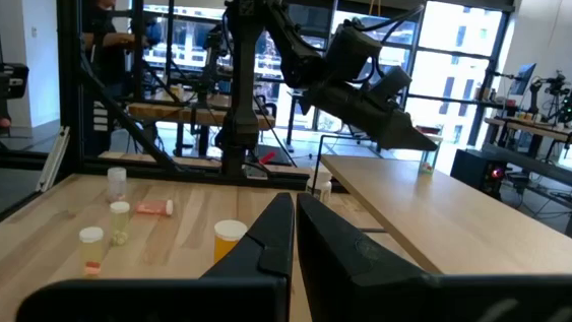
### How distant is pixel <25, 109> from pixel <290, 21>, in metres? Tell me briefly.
Just about 3.84 meters.

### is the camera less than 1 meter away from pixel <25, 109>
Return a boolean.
False

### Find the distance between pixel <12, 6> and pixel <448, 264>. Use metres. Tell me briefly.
Somewhere around 4.27 meters.

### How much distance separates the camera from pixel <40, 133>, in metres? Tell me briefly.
Roughly 3.29 meters from the viewpoint.

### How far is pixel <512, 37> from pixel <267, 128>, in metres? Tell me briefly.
Looks like 3.97 meters.

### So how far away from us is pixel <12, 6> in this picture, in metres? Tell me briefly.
3.04 meters from the camera.

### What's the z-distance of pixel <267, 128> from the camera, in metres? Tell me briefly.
Pixel <267, 128> sits about 1.77 meters away.

